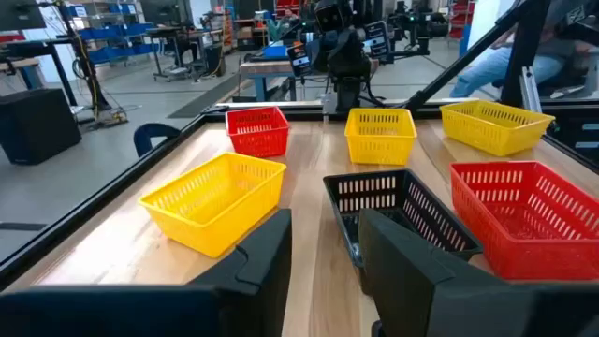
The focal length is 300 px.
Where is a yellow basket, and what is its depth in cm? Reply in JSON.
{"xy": [207, 207], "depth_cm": 42.7}
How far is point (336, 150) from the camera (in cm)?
59.4
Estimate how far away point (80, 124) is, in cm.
355.8
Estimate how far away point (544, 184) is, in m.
0.365
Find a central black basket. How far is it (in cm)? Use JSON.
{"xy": [391, 192], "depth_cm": 39.5}
